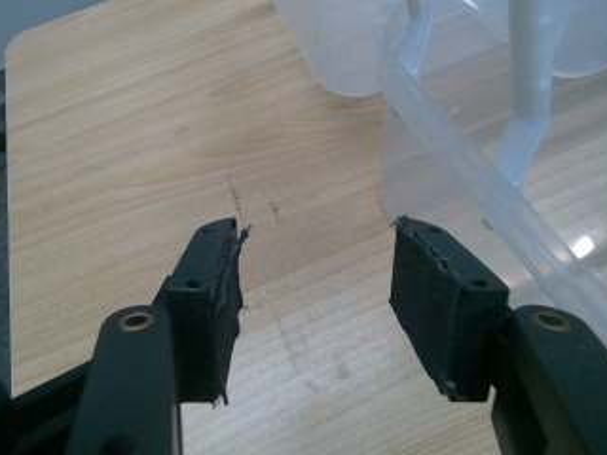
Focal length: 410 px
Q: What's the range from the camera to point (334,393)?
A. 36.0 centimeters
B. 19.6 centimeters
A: B
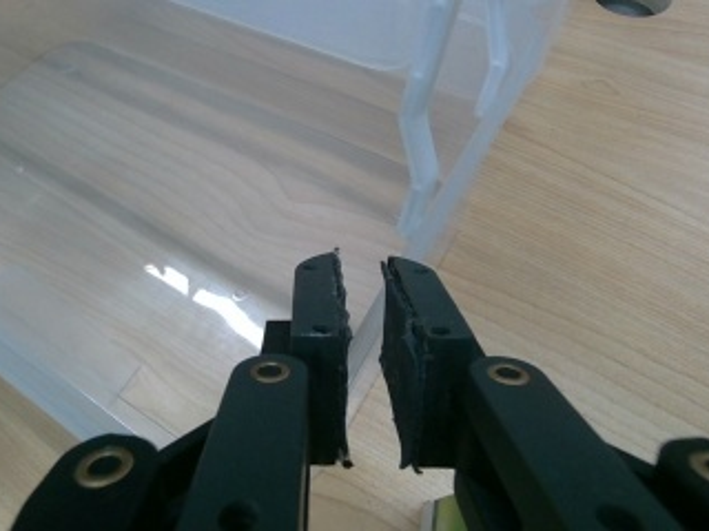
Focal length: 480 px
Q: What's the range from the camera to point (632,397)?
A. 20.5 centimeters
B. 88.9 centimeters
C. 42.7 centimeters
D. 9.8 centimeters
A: A
